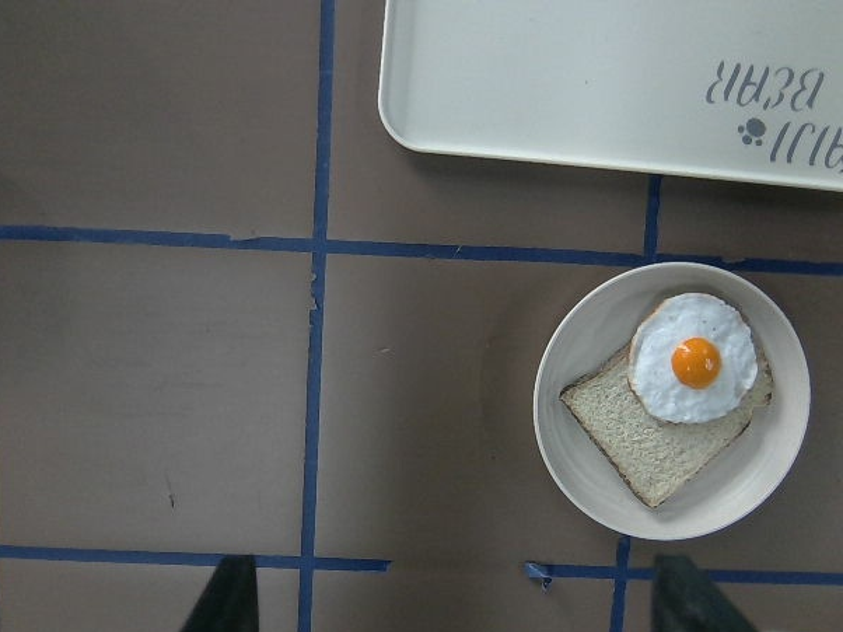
The plate at pixel (x=748, y=470): nearer than 19 cm to the end effector's fingertips?
no
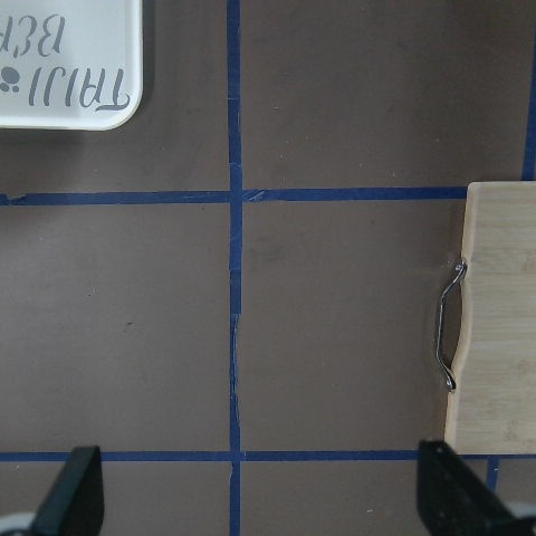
The plate at pixel (x=26, y=64): nearer than 65 cm to the end effector's fingertips?
yes
